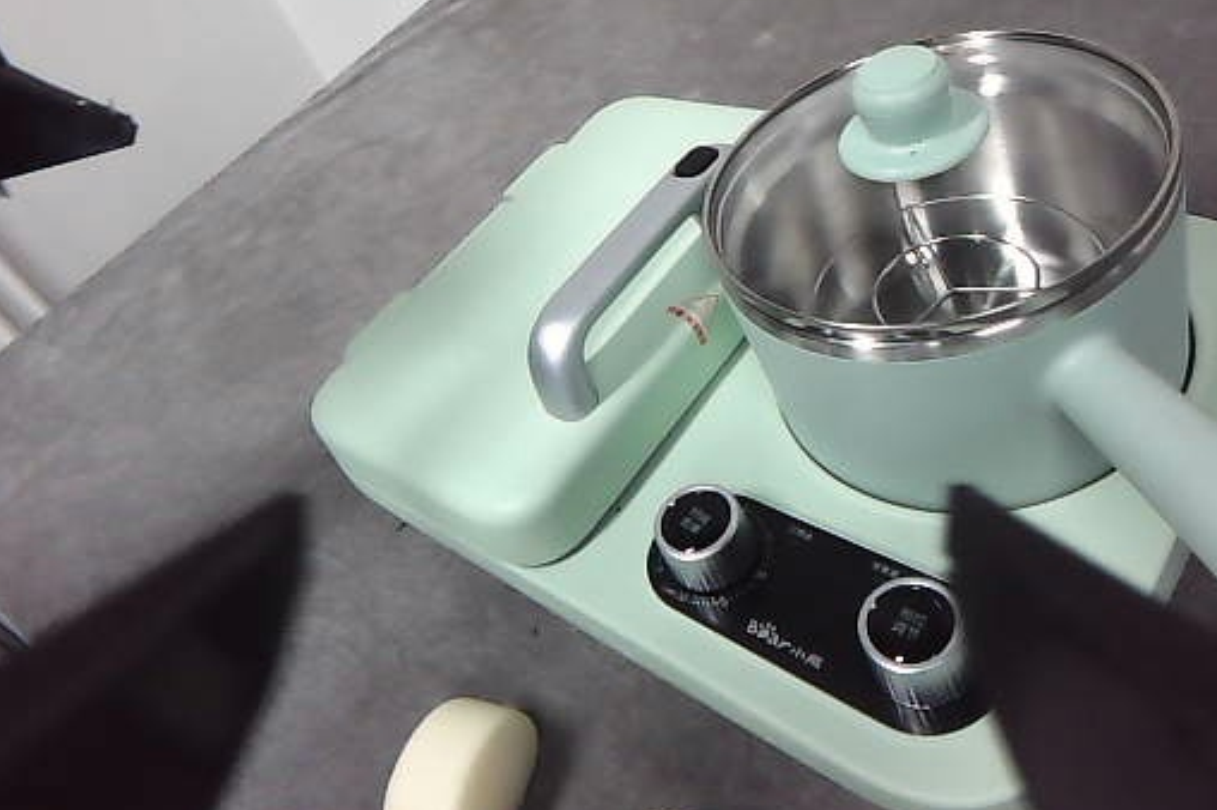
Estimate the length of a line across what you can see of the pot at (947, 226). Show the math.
True size ≈ 17.4 cm
Opposite edges: (920, 506), (1046, 34)
Size in pixels = √((1046 - 920)² + (506 - 34)²) = 489 px
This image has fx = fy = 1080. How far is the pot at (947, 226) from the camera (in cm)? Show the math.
Depth = focal length · true size / size in pixels = 1080 · 17.4 / 489 = 38.4 cm
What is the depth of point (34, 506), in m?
0.68
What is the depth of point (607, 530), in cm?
42.1
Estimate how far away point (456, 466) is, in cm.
43.4
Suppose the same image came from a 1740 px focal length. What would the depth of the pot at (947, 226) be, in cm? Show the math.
Depth = focal length · true size / size in pixels = 1740 · 17.4 / 489 = 61.9 cm
